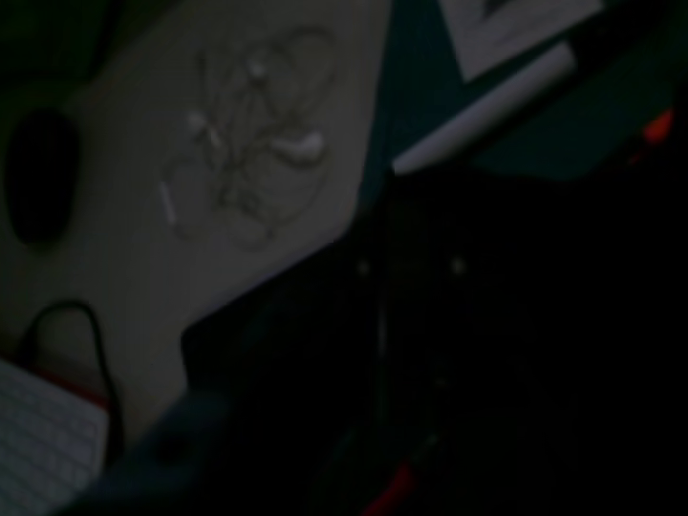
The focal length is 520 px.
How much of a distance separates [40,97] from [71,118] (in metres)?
0.065

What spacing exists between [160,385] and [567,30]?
1.048 ft

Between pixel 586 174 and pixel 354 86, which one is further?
pixel 354 86

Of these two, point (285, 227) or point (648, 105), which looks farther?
point (285, 227)

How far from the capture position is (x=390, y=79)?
291 mm

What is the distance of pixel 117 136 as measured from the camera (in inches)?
17.44

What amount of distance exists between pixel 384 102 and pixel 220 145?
0.426 feet

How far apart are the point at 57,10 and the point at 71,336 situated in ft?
0.979

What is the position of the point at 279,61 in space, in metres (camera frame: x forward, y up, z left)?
(0.346, 0.125, 0.040)

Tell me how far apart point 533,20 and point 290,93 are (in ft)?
0.501

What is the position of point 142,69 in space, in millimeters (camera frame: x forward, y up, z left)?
(439, 148, 156)

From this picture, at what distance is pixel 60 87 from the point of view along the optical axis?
50.8 cm

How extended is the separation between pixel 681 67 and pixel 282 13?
246 millimetres

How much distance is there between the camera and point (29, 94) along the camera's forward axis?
0.539 metres

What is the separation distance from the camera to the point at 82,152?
1.542 feet

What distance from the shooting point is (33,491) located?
40.1 centimetres

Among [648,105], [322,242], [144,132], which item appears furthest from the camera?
[144,132]

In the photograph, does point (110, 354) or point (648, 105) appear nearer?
point (648, 105)

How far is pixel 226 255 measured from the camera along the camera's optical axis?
0.343 meters

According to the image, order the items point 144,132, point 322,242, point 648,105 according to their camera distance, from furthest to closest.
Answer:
point 144,132
point 322,242
point 648,105

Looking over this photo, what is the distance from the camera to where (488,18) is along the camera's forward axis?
259 millimetres

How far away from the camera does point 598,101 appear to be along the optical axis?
22.0 centimetres

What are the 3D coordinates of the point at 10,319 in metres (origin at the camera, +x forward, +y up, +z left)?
(0.490, -0.056, 0.290)
